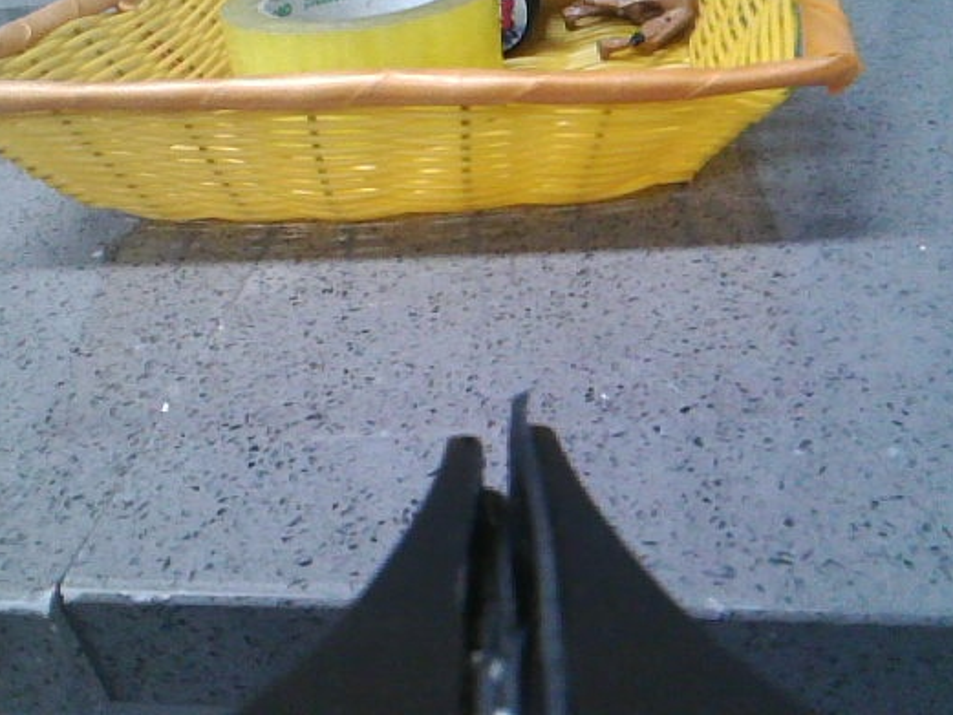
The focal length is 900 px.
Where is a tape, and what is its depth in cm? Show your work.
Location: (449, 30)
Edge pixels: (224, 21), (498, 12)
Size in pixels = √((498 - 224)² + (21 - 12)²) = 274 px
Physical size ≈ 10.5 cm
Distance = focal length × physical size / size in pixels = 900 × 10.5 / 274 = 34.5 cm
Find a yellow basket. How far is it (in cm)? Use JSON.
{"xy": [108, 92], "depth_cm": 27.1}
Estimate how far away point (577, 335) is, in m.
0.253
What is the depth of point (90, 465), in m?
0.227
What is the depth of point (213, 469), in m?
0.222
